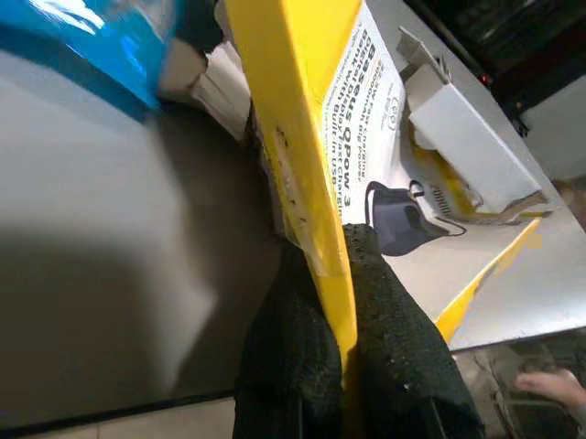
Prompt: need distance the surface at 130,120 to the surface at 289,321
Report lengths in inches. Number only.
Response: 2.9

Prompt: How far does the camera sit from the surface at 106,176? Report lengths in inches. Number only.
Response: 3.6

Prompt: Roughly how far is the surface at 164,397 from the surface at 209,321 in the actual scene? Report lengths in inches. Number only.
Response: 0.8

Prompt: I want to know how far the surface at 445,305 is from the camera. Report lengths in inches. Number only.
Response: 4.5

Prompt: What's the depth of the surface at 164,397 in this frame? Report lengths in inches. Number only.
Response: 3.1

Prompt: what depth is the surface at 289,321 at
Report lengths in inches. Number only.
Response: 2.4

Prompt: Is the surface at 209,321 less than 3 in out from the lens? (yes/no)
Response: no

